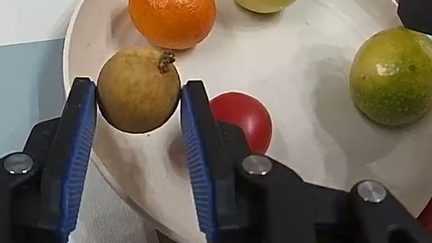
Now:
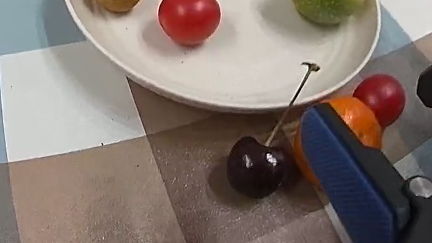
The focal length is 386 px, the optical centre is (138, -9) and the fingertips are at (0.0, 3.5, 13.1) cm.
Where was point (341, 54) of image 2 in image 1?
[411, 173]
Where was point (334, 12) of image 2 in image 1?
[404, 118]
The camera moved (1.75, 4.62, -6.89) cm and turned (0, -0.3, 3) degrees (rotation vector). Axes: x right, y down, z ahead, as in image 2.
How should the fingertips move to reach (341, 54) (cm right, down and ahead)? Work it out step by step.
Match in image 1: (411, 173)
Lens distortion: too large to triangulate
Depth ≈ 23.7 cm
Right of the camera ≈ 14.0 cm
Down from the camera ≈ 4.4 cm
From the fingertips = (right, down, depth) - fingertips = (14.0, 4.4, 23.7) - (0.0, 3.5, 13.1) = (14.0, 0.9, 10.6) cm
If I closed now, would that point be between the fingertips? no
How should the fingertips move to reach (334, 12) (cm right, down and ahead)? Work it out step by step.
Match in image 1: (404, 118)
Lens distortion: too large to triangulate
Depth ≈ 24.0 cm
Right of the camera ≈ 13.4 cm
Down from the camera ≈ 1.5 cm
From the fingertips = (right, down, depth) - fingertips = (13.4, 1.5, 24.0) - (0.0, 3.5, 13.1) = (13.4, -2.0, 10.9) cm
If I closed now, would that point be between the fingertips? no
